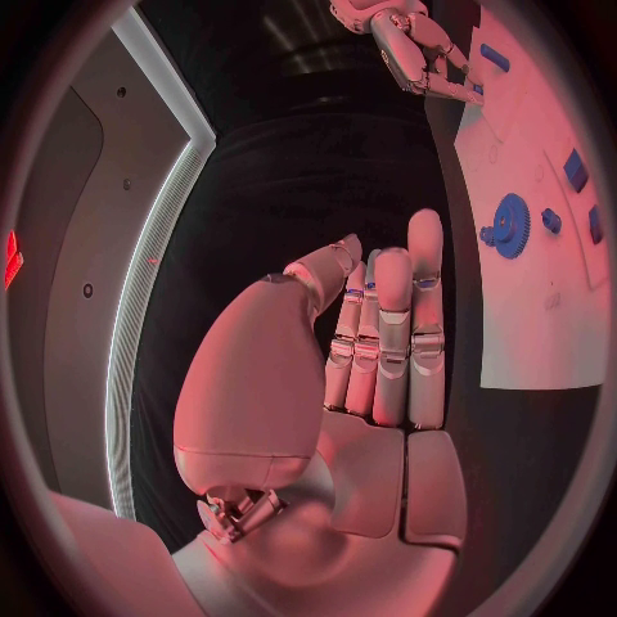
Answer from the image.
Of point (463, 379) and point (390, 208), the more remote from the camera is point (390, 208).
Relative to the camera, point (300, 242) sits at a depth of 74.7 cm.
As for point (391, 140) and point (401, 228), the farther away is point (391, 140).
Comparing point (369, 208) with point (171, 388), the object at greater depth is point (171, 388).
